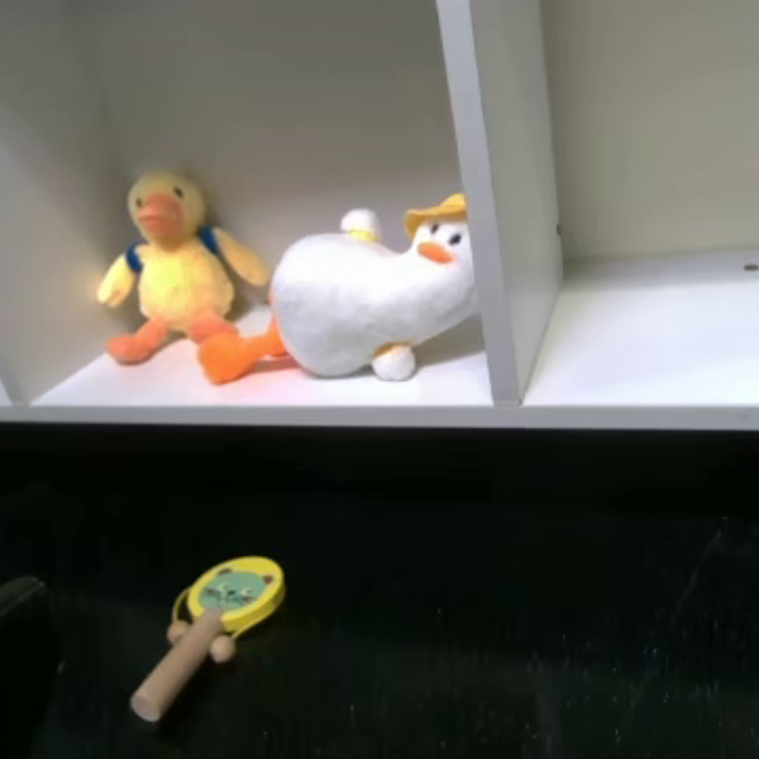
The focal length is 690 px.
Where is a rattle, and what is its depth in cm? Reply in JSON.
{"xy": [232, 599], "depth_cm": 34.4}
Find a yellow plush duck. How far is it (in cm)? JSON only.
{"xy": [186, 292], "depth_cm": 47.1}
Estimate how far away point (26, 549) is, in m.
0.447
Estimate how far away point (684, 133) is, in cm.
41.8
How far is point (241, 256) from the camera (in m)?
0.498
